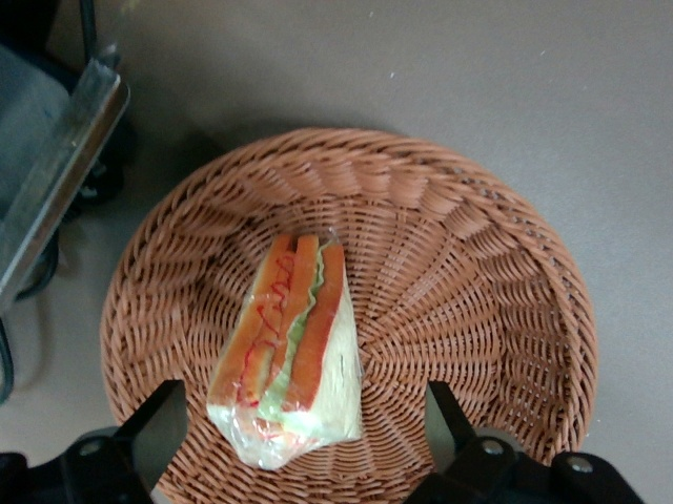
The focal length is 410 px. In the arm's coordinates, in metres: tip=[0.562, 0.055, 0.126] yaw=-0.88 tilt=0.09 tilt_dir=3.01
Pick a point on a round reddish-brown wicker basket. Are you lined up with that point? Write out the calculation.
Round reddish-brown wicker basket: at (470, 299)
Where the gripper would land: (309, 387)
Gap right in the image ~ 0.092 m
Gap up in the image ~ 0.001 m
Image right, in the arm's axes = (cos(yaw), sin(yaw)) = (cos(-0.88), sin(-0.88)) = (0.637, -0.771)
Image up, in the arm's axes = (-sin(yaw), cos(yaw)) = (0.771, 0.637)
Move = gap right * image right + gap up * image up = 0.092 * (0.637, -0.771) + 0.001 * (0.771, 0.637) = (0.059, -0.070) m
Target = tip + move = (0.562, 0.055) + (0.059, -0.070) = (0.621, -0.015) m
Distance to move = sqrt(0.059**2 + (-0.070)**2) = 0.092 m
Lined up (within 0.02 m)? 0.092 >= 0.02, so no
